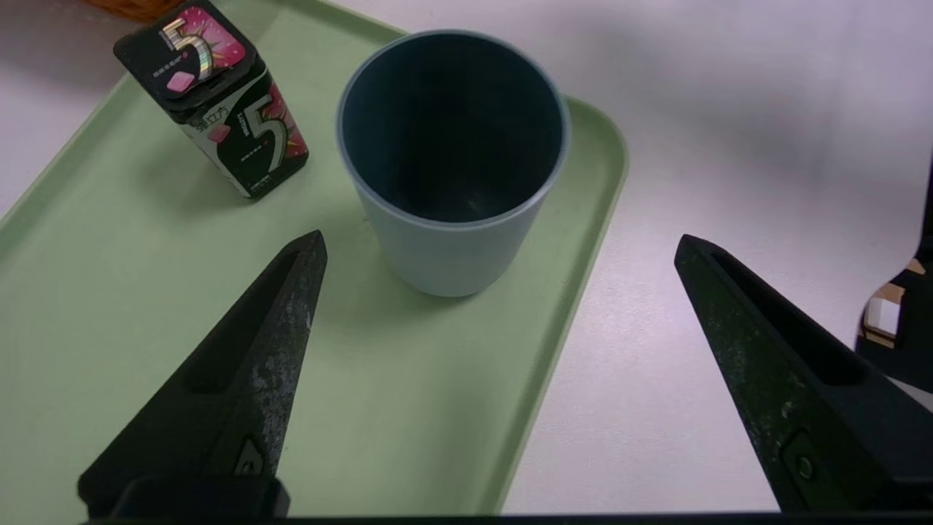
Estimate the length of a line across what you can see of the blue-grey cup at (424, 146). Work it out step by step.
True span ≈ 6.8 cm
Opposite edges: (340, 102), (539, 208)
Apparent span = √((539 - 340)² + (208 - 102)²) = 225 px
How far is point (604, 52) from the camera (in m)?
0.289
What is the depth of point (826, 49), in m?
0.297
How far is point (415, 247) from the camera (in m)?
0.156
